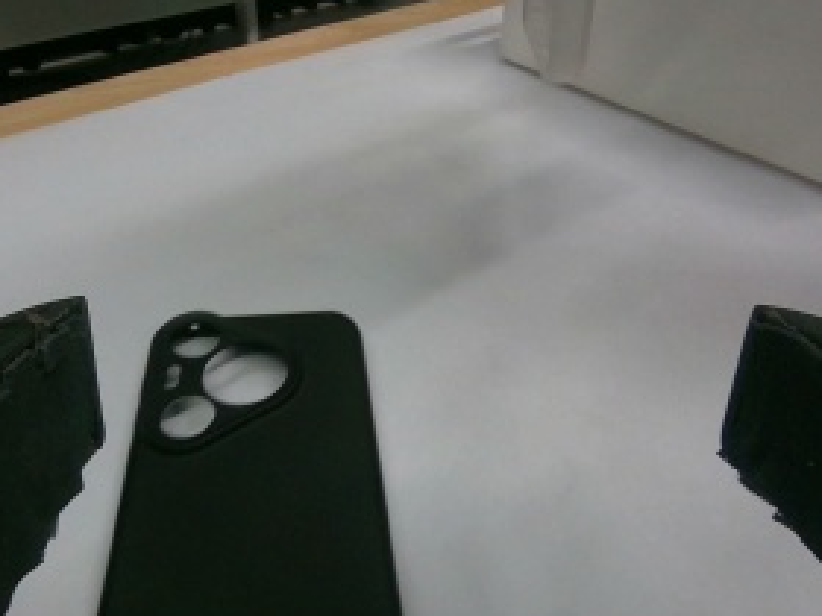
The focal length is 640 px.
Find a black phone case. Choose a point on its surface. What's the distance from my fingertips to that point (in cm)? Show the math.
Where the fingertips would meet: at (406, 345), depth ≈ 11.4 cm
Black phone case: at (248, 494), depth ≈ 18.5 cm
Ahead = object depth − fingertip depth = 18.5 − 11.4 = 7.1 cm
Right of the fingertips ≈ -4.0 cm
Down from the fingertips ≈ 4.8 cm
Total distance = √(ahead² + right² + down²) = √(7.1² + (-4.0)² + 4.8²) = 9.5 cm
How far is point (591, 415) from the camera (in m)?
0.222
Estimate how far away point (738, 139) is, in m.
0.356
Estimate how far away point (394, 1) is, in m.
2.566
